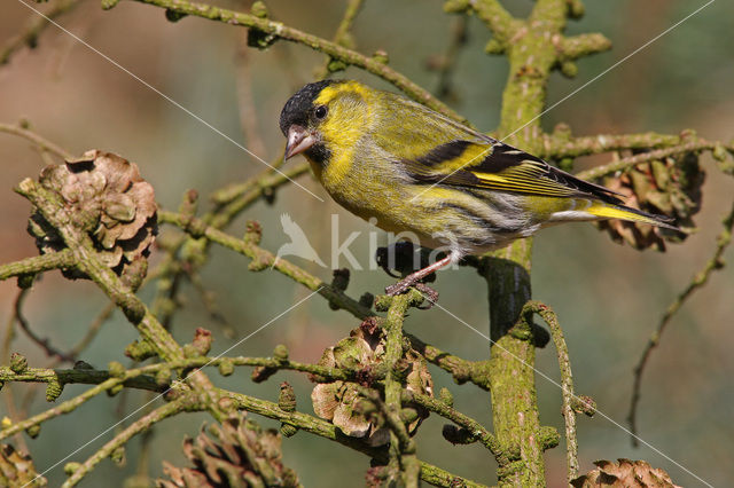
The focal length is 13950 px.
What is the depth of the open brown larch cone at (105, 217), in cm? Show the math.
Edge pixels: (28, 218), (157, 217)
Real size ~ 3.6 cm
Size in pixels = sqrt((157 - 28)**2 + (218 - 217)**2) = 129 px
Distance = focal length * real size / size in pixels = 13950 * 3.6 / 129 = 389.3 cm
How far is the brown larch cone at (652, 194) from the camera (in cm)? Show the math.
Edge pixels: (600, 182), (705, 182)
Real size ~ 3.0 cm
Size in pixels = 705 - 600 = 105 px
Distance = focal length * real size / size in pixels = 13950 * 3.0 / 105 = 398.6 cm
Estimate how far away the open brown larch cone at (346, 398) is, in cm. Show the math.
Edge pixels: (323, 352), (426, 418)
Real size ~ 3.4 cm
Size in pixels = sqrt((426 - 323)**2 + (418 - 352)**2) = 122 px
Distance = focal length * real size / size in pixels = 13950 * 3.4 / 122 = 388.8 cm
